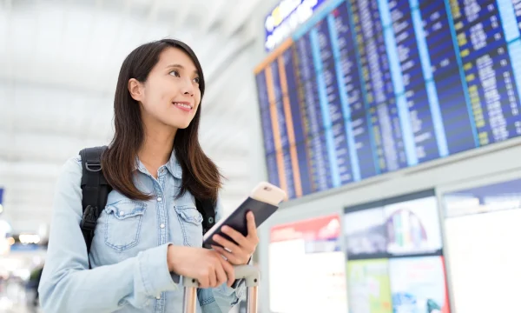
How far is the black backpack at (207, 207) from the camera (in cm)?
108.5
